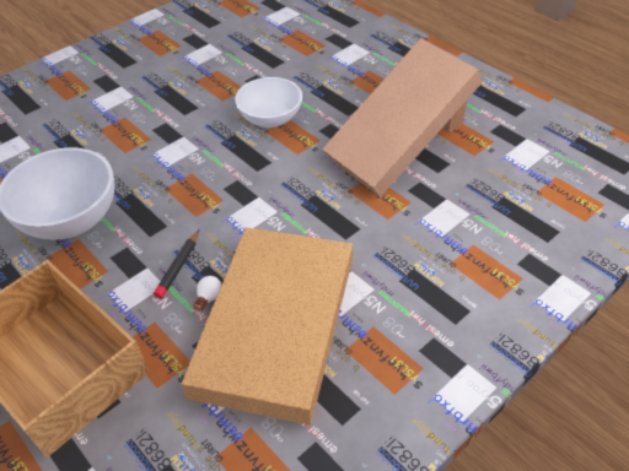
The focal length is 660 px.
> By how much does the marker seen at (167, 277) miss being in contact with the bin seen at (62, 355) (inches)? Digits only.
2.8
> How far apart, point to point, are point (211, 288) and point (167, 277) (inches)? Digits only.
2.7
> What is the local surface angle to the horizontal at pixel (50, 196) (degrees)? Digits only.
42
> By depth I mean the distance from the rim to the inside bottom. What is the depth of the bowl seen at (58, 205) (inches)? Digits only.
2.5
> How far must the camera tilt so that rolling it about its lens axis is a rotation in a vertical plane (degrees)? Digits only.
48
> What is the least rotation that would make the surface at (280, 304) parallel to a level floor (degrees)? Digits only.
0
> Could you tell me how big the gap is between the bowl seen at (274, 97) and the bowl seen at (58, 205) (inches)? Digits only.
8.8
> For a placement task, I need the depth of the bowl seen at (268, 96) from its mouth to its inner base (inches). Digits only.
1.3
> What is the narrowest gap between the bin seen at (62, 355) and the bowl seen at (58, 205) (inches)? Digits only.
2.1
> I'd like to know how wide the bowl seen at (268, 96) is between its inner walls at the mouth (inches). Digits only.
3.9
